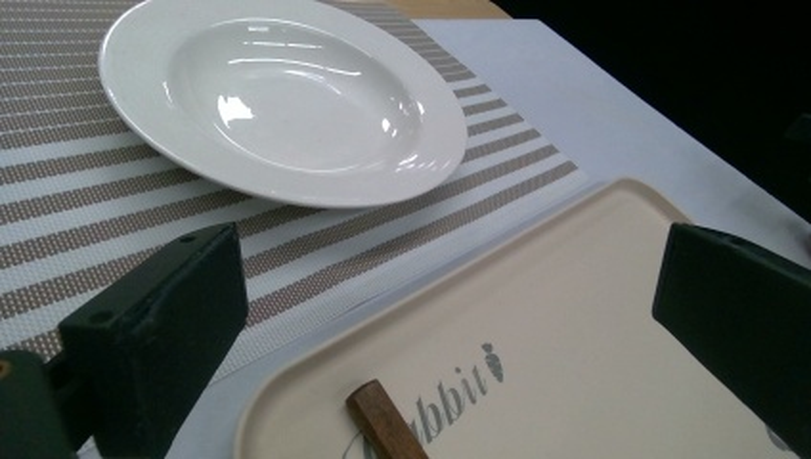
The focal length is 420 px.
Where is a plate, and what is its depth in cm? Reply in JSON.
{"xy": [278, 94], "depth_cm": 28.1}
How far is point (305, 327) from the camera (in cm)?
19.0
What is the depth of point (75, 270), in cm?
17.2
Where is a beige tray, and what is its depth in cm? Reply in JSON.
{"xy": [574, 316], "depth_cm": 25.0}
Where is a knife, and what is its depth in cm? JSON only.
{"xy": [383, 421], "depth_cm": 16.3}
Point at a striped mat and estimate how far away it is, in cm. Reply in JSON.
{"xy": [87, 238], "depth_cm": 18.2}
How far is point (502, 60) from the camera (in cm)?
47.0
